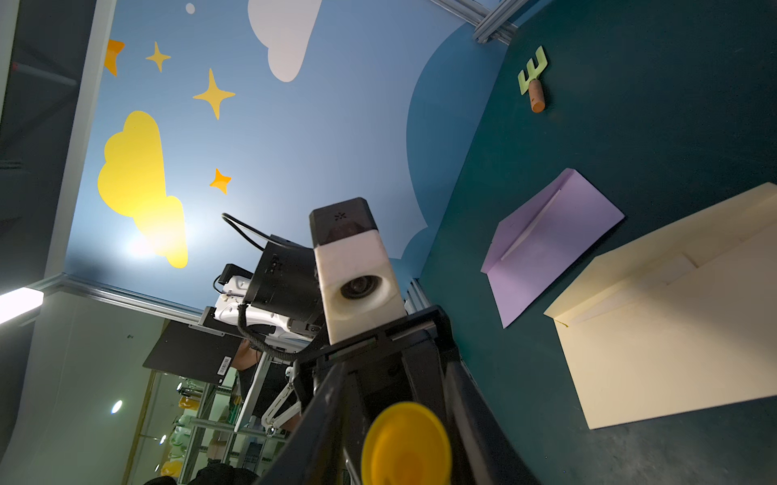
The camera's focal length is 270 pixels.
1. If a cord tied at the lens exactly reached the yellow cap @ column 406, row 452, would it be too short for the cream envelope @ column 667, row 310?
yes
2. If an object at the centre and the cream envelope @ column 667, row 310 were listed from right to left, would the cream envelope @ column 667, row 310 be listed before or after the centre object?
before
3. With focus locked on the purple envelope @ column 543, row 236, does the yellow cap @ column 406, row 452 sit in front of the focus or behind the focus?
in front of the focus
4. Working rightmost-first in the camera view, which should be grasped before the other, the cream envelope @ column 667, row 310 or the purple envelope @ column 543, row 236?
the cream envelope
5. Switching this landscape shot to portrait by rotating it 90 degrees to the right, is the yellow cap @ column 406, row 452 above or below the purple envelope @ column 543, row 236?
above
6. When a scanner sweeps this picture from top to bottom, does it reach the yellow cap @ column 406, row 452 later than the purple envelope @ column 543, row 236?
yes
